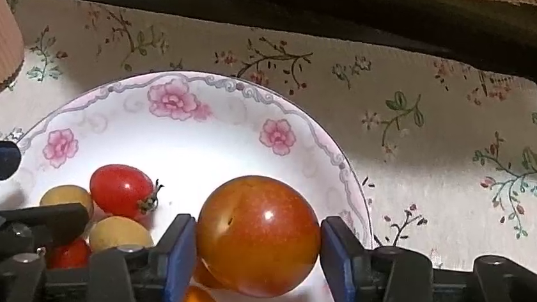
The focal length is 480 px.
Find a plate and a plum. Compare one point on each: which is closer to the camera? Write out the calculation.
Plate: pixel (188, 87), depth ≈ 24.0 cm
Plum: pixel (257, 234), depth ≈ 13.1 cm
Comparison: 13.1 < 24.0
Answer: plum
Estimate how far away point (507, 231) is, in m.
0.205
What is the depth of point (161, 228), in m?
0.217
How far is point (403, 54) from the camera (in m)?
0.228
